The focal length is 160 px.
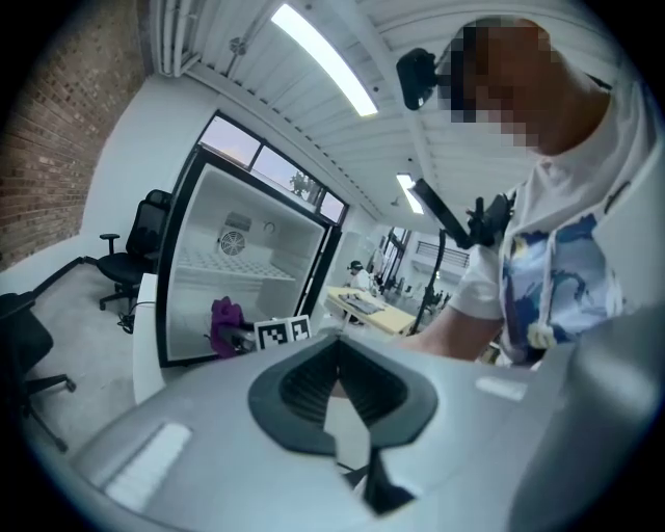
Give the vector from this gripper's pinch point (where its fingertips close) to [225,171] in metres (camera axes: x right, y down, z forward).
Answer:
(-0.179, -0.197, 0.094)

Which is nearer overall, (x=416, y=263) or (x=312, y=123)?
(x=312, y=123)

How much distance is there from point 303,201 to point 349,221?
118.4 centimetres

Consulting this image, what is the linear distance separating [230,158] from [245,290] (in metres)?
2.219

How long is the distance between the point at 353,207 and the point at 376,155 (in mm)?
1639

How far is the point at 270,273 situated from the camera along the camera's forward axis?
0.421 m

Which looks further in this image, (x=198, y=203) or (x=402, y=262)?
(x=402, y=262)

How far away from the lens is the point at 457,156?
4.180ft

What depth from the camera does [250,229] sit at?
17.55 inches

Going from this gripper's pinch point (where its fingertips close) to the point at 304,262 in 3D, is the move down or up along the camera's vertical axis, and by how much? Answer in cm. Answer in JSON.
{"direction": "up", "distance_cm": 5.1}

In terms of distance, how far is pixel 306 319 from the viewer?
0.941 ft

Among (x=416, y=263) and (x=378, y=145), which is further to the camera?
(x=416, y=263)

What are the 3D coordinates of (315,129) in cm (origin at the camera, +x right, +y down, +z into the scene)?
(-23.9, -180.7, 177.5)

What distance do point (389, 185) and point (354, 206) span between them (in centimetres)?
109.2

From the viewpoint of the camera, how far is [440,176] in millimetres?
1730

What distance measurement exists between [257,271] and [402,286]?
5.188 m

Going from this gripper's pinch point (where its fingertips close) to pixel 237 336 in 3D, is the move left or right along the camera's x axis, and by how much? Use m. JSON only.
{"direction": "left", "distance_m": 0.192}

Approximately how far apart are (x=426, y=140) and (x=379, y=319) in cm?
185.0

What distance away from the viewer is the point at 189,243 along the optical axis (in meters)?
0.325

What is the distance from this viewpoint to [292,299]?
46.3cm

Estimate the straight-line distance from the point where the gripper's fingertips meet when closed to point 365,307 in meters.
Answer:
1.308

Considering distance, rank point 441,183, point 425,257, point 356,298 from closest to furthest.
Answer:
point 356,298 < point 441,183 < point 425,257

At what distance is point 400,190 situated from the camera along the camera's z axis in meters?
2.561

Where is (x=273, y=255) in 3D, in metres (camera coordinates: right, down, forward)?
(-0.203, -0.022, 0.522)

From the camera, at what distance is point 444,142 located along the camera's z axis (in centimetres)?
120.5

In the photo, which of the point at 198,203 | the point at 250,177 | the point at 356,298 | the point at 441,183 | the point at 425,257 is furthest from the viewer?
the point at 425,257

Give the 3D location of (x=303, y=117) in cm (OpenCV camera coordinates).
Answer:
(-37.3, -185.7, 160.1)
